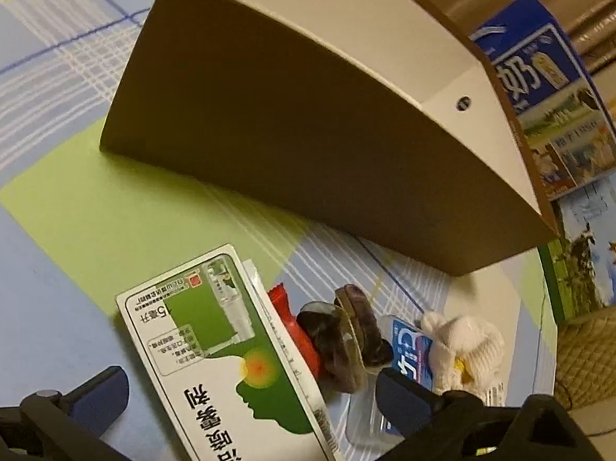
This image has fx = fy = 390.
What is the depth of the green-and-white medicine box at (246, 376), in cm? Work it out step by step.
True size: about 5.7 cm
Edge pixels: (168, 415), (290, 355)
Apparent size = sqrt((290 - 168)^2 + (415 - 355)^2) = 136 px
Distance from the camera = focal length * true size / apparent size = 390 * 5.7 / 136 = 16.3 cm
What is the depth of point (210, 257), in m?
0.161
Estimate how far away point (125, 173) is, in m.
0.207
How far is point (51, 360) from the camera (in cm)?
15.6
